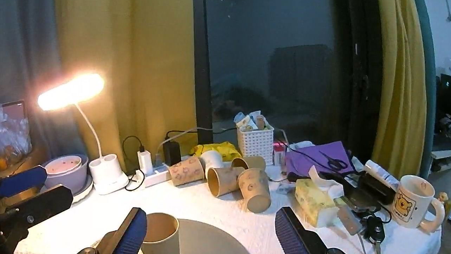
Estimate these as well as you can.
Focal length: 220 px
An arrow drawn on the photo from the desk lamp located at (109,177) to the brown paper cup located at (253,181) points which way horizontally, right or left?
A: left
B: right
B
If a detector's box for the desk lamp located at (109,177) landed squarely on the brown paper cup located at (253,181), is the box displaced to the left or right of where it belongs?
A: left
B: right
B
